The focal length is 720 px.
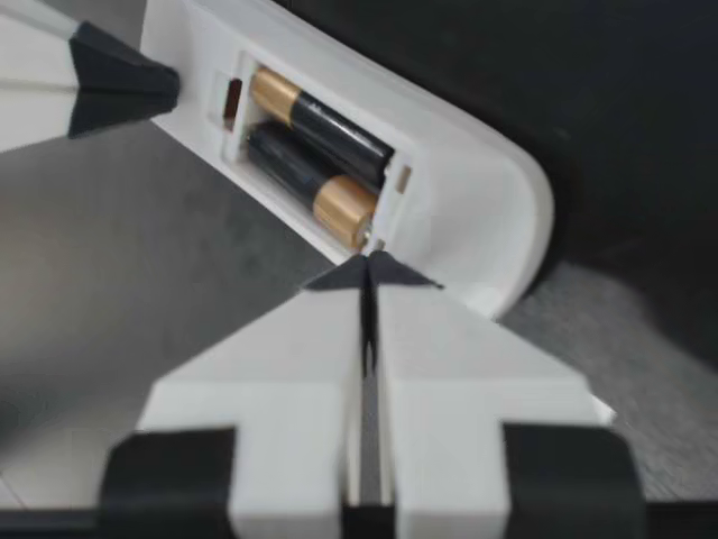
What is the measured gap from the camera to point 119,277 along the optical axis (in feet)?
1.00

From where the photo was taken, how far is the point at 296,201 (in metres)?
0.19

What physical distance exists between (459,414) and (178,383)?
2.7 centimetres

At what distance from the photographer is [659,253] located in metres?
0.15

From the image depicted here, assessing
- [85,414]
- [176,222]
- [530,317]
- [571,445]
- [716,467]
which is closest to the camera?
[571,445]

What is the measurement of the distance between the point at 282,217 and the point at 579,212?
0.08 m

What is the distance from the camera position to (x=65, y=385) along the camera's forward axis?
369 millimetres

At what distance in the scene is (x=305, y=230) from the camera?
0.602ft

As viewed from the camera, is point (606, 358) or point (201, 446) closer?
point (201, 446)

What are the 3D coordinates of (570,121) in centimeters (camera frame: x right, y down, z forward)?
(4.6, -3.4, 15.4)

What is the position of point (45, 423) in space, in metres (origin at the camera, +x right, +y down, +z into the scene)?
(-0.174, 0.081, 0.400)

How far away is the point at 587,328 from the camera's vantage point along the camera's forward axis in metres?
0.16

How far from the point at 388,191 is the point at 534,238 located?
0.112ft

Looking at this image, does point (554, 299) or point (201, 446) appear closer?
point (201, 446)

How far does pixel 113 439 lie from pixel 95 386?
2.7 centimetres

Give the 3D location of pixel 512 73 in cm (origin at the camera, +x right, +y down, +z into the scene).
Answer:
(3.5, -4.7, 16.1)

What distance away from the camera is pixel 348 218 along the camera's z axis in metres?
0.17

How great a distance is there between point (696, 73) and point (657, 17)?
0.01 meters

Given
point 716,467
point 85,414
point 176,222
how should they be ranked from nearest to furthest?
point 716,467, point 176,222, point 85,414

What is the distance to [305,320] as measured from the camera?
0.289ft

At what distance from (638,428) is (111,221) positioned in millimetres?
224

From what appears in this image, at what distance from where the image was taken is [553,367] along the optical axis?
7.1cm

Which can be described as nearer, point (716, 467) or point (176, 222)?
point (716, 467)
